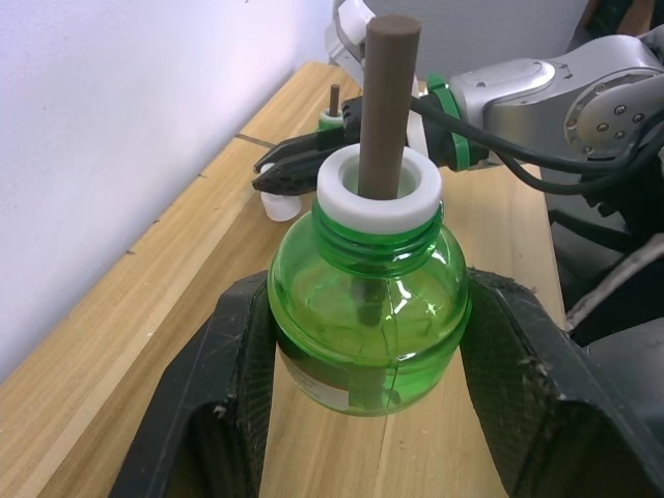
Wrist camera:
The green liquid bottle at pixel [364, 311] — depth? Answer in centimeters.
~7.4 centimetres
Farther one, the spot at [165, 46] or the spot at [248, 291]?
the spot at [165, 46]
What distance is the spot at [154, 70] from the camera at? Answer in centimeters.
~27.6 centimetres
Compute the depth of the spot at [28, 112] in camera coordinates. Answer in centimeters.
~19.6 centimetres
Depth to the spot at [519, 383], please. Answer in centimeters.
~6.4 centimetres
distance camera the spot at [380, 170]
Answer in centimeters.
~6.7 centimetres
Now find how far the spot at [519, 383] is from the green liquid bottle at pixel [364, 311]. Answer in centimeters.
~2.8 centimetres
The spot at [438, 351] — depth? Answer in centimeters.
~7.7 centimetres
